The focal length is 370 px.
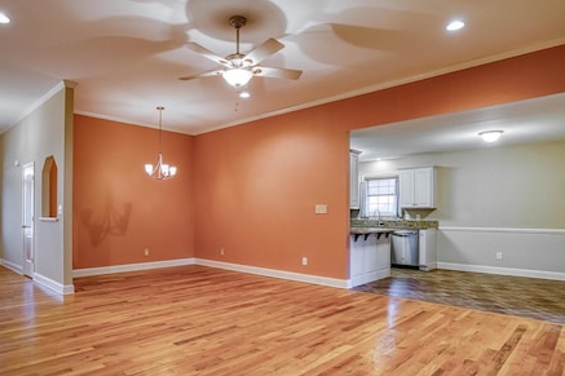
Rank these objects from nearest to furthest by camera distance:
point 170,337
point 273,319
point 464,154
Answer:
point 170,337 < point 273,319 < point 464,154

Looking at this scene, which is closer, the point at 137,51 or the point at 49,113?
the point at 137,51

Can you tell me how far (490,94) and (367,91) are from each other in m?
1.56

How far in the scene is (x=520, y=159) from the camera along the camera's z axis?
8.09 m

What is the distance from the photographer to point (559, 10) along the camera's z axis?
3753 millimetres

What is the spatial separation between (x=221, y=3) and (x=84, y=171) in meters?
4.64

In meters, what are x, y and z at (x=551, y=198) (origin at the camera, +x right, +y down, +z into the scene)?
(4.95, 0.23, 7.70)

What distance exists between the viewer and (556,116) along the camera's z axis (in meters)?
5.73

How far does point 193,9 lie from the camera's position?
10.9 feet

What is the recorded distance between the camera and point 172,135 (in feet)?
26.4

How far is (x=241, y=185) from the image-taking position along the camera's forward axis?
24.3 feet

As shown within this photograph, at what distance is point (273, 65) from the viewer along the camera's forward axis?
4671 mm

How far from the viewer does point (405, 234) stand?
8.39 meters

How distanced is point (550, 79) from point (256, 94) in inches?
140

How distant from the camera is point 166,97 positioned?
19.0 ft

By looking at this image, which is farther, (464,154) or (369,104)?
(464,154)

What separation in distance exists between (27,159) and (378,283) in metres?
6.50

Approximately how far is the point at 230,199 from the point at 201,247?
1430 millimetres

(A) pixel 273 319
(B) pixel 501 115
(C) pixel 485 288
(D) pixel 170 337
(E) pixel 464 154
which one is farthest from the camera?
(E) pixel 464 154

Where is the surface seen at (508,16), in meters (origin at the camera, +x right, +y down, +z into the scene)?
(2.02, -1.55, 3.79)

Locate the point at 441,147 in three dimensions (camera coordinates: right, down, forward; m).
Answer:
(3.26, -0.81, 8.39)

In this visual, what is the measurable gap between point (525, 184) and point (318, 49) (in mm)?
5861

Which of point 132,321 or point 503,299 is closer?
point 132,321
